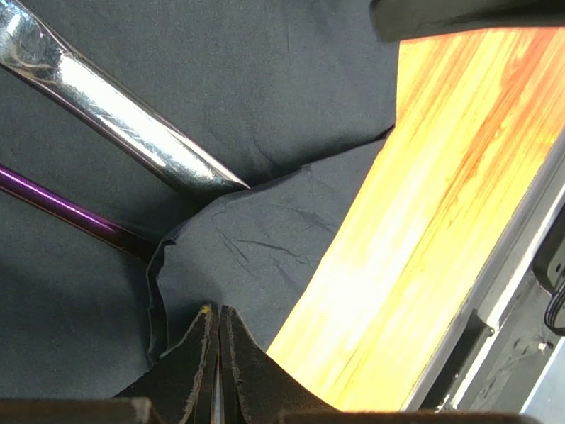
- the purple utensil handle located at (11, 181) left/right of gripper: left
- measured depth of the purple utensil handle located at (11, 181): 11.2 centimetres
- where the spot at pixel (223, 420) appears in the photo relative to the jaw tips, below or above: below
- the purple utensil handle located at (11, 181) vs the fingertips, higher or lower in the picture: higher
